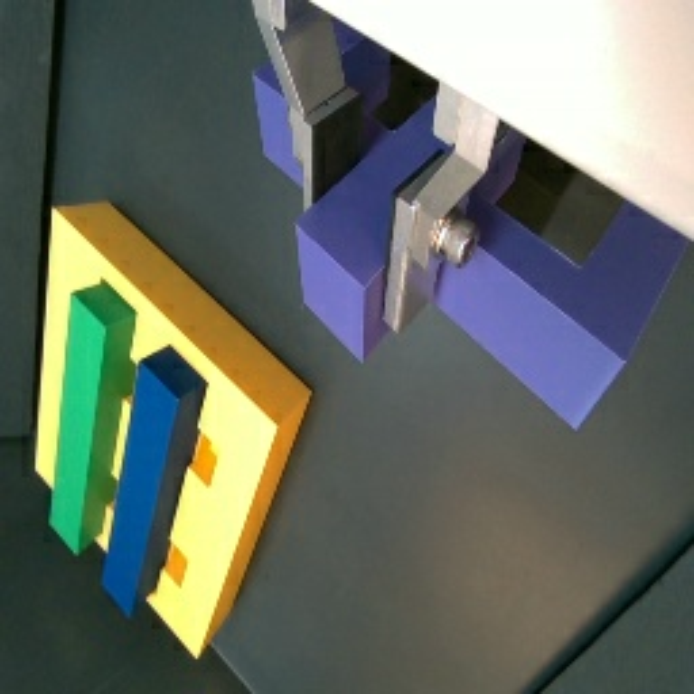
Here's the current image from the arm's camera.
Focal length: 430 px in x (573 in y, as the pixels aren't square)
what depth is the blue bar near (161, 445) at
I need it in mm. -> 305 mm, roughly.
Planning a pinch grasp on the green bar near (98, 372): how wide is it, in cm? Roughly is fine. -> Just about 5 cm.
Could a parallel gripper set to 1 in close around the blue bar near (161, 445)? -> nope
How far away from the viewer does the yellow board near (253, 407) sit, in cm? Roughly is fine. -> Somewhere near 30 cm.
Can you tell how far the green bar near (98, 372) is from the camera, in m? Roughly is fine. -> The depth is 0.32 m.
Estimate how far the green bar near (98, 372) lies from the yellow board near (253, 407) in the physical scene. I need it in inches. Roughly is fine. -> I get 5 in.
